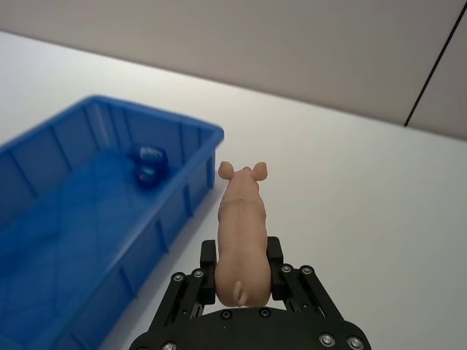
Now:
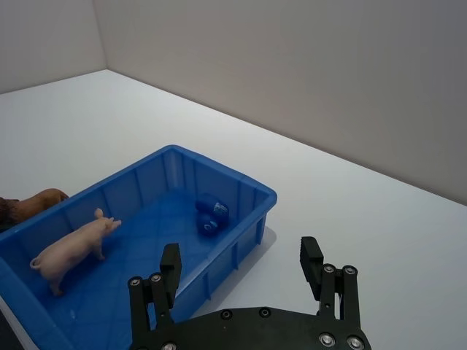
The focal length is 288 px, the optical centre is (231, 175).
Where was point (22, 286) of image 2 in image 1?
out of view
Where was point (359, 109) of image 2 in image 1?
[294, 40]
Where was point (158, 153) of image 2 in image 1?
[78, 106]
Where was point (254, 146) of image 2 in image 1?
[191, 95]
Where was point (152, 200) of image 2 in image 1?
[81, 163]
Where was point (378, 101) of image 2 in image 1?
[312, 29]
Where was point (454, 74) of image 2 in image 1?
out of view
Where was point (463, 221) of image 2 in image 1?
[401, 139]
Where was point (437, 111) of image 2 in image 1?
[369, 33]
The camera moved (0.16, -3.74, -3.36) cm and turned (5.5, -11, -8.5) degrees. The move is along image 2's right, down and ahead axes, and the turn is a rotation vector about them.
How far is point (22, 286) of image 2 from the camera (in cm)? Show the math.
Match in image 1: out of view, so can't triangulate
Depth by eye ≈ 22.8 cm
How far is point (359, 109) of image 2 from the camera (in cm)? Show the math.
Match in image 1: (294, 40)
Lens distortion: small
Without the rotation = (294, 40) rotated by (-5.5, 11, 8.5) degrees = (370, 79)
Disparity in y = 79 - 109 = -30 px
Pixels from centre = 79 - 175 = -96 px
Depth = (focal length * move down - pixels from centre * move ahead) / disparity = (288 * (-3.74) - (-96) * (-3.36)) / (-30) = (-1077.12 - 322.56) / (-30) = -1399.68 / (-30) = 46.7 cm
